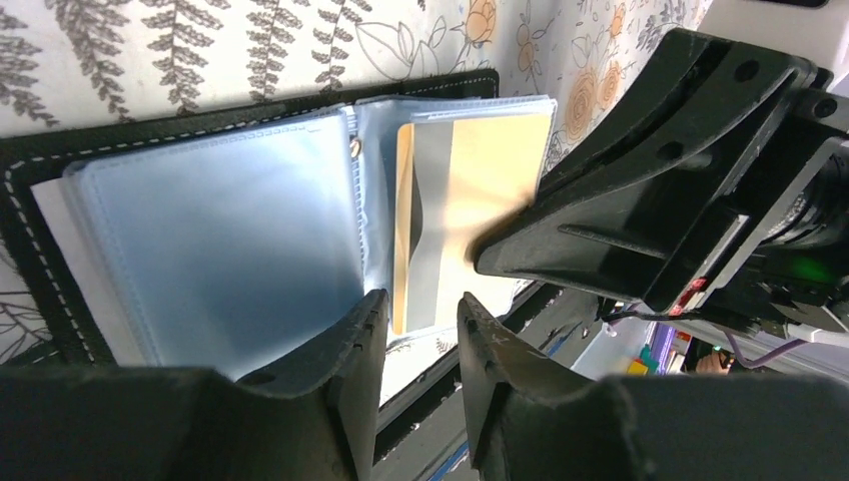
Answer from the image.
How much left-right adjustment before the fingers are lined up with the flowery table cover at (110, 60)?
Compared with the fingertips, the flowery table cover sits off to the side by 58 mm left.
